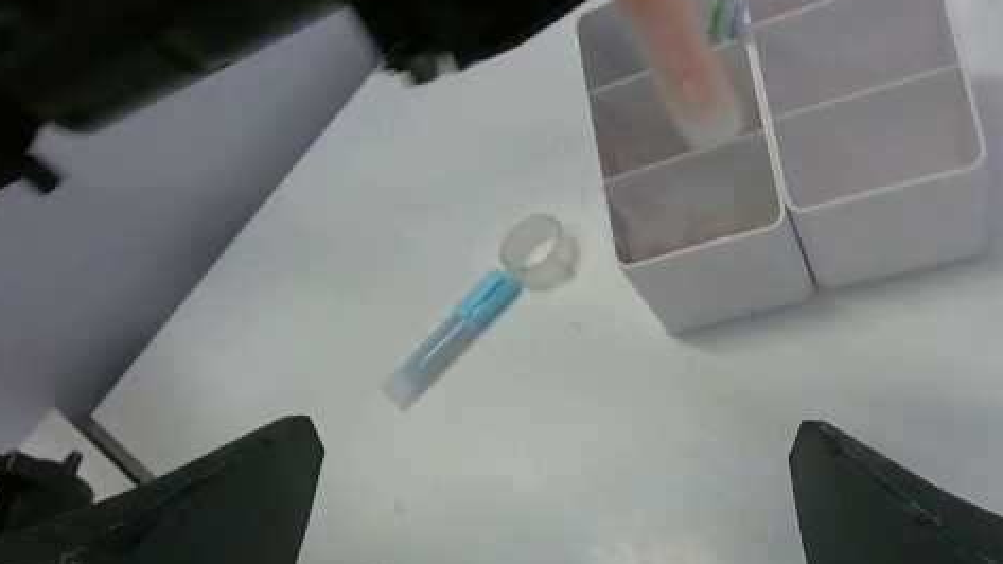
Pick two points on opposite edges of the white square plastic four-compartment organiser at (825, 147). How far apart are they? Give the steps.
Real span ≈ 19.1 cm
Opposite edges: (602, 161), (962, 63)
Span in the image = √((962 - 602)² + (161 - 63)²) = 373 px
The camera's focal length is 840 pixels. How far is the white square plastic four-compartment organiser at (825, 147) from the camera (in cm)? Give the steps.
Depth = focal length × real span / span in the image = 840 × 19.1 / 373 = 43.0 cm
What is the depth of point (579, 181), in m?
0.61
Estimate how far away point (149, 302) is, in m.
0.80
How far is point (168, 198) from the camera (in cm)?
79.2
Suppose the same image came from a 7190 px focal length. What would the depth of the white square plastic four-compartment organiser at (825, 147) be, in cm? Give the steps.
Depth = focal length × real span / span in the image = 7190 × 19.1 / 373 = 368.2 cm
